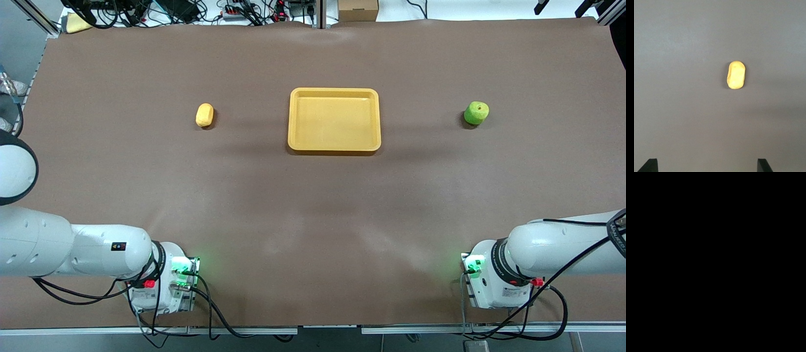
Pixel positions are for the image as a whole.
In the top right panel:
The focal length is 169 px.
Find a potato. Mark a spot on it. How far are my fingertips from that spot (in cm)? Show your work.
Where the fingertips would meet: at (707, 170), depth: about 16.4 cm
Potato: at (736, 75), depth: about 54.7 cm
Ahead = object depth - fingertip depth = 54.7 - 16.4 = 38.3 cm
Right of the fingertips: about 6.9 cm
Down from the fingertips: about -16.2 cm
Straight-line distance = sqrt(ahead^2 + right^2 + down^2) = sqrt(38.3^2 + 6.9^2 + (-16.2)^2) = 42.2 cm
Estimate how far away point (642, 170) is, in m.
0.13
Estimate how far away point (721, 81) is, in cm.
60.0
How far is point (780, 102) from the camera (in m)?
0.61
